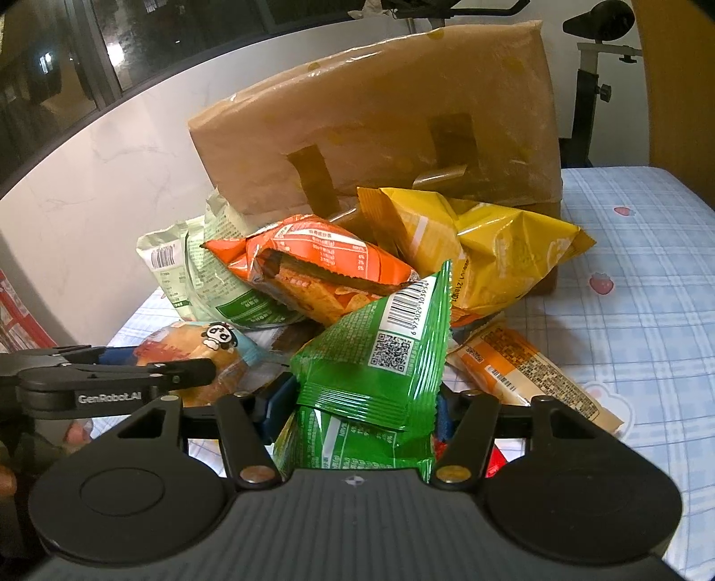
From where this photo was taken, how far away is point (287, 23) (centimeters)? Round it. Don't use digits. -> One hundred ten centimetres
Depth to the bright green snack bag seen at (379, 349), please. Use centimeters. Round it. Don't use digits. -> Eleven centimetres
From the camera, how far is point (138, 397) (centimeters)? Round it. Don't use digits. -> Fourteen centimetres
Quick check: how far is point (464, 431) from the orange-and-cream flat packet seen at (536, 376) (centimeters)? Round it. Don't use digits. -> Thirteen centimetres
